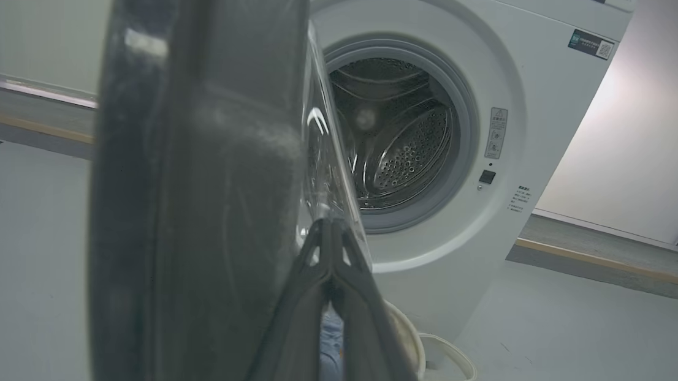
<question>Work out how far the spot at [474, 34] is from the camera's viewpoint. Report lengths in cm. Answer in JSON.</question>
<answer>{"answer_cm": 44.4}</answer>
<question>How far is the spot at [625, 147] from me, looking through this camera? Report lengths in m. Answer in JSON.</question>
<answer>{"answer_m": 1.459}</answer>
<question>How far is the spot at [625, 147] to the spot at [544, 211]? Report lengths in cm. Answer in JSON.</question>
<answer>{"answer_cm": 49.2}</answer>
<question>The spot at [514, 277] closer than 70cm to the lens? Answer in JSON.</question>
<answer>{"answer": false}</answer>
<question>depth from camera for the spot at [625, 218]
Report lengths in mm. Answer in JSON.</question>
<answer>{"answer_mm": 1607}</answer>
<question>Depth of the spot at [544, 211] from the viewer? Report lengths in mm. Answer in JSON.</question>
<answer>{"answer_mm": 1593}</answer>
